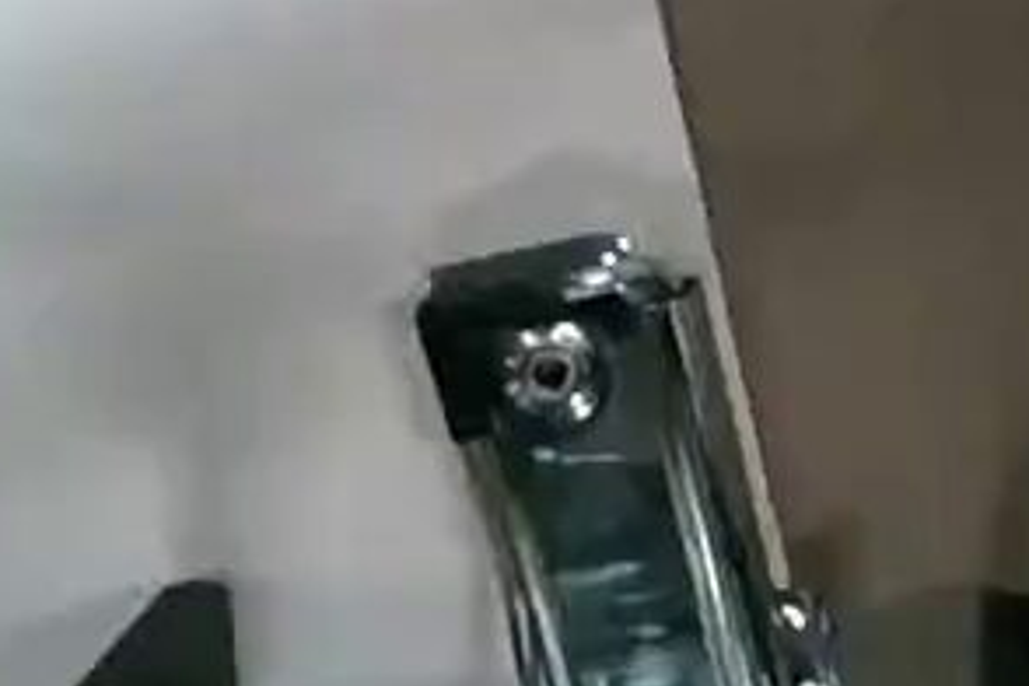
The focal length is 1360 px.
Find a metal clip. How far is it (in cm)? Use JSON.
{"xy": [617, 621], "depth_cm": 13.8}
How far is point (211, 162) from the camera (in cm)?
13.8
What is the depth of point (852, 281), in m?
0.140
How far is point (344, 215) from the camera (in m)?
0.139
